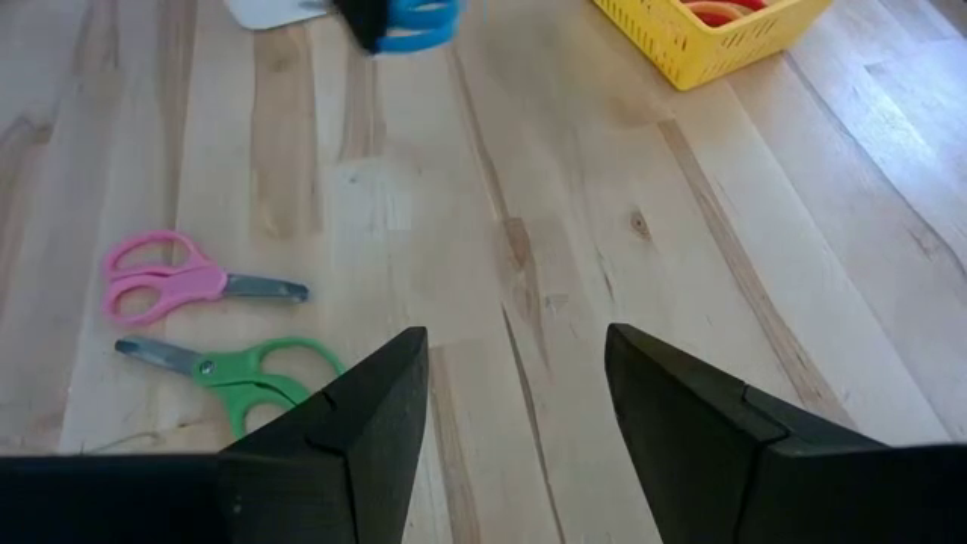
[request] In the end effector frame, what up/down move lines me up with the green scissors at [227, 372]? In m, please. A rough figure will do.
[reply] down 0.08 metres
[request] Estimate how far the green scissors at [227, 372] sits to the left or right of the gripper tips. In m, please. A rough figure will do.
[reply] left 0.13 metres
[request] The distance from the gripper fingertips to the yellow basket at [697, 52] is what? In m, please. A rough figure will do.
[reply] 0.25 metres
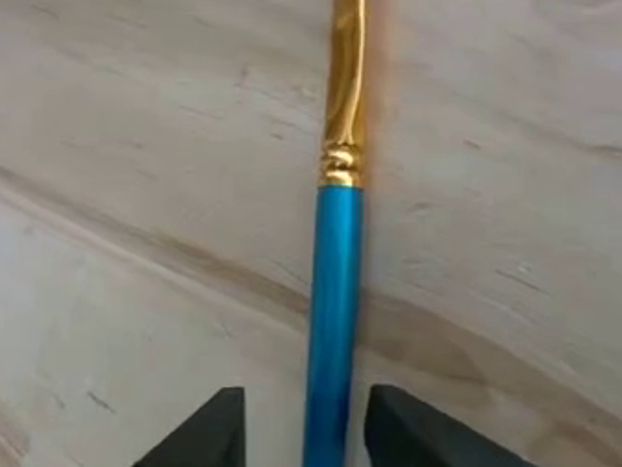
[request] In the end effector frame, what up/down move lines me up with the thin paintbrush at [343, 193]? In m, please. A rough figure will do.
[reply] up 0.04 metres
